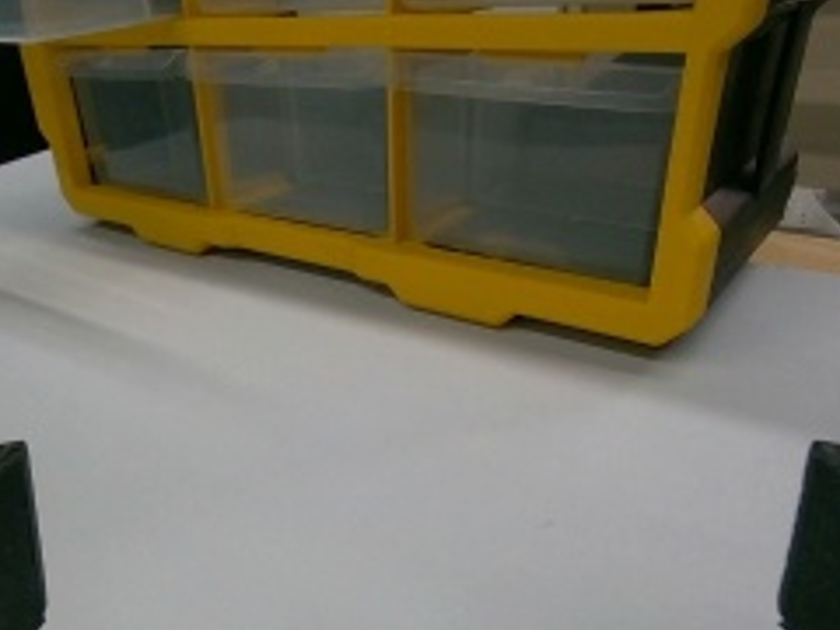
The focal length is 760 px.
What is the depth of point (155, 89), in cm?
41.1
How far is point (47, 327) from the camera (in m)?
0.378
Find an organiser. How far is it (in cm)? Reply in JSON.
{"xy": [519, 159], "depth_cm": 30.3}
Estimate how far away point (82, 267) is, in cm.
43.9
